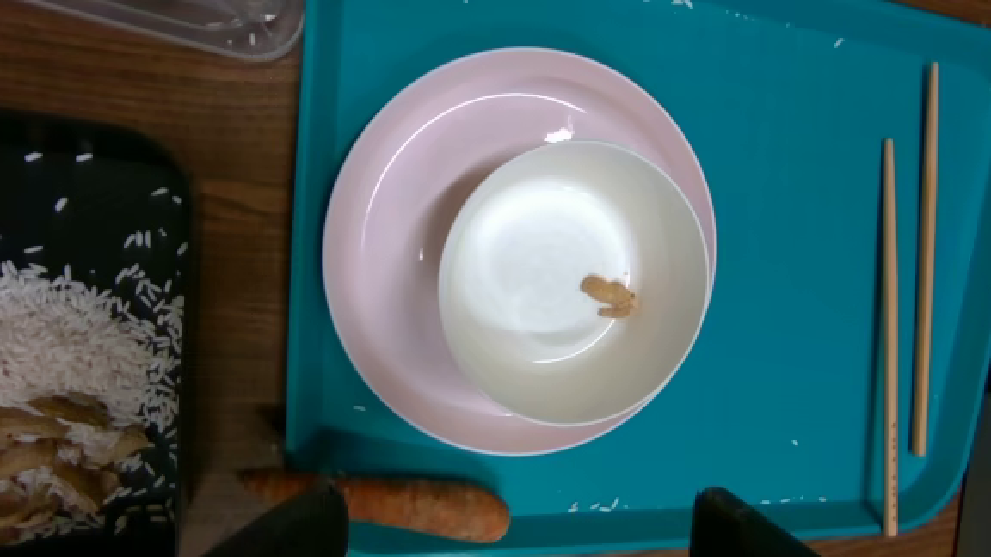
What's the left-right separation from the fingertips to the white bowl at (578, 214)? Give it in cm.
That's 2.8 cm right.
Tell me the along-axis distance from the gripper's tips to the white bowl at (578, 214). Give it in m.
That'd be 0.193 m.
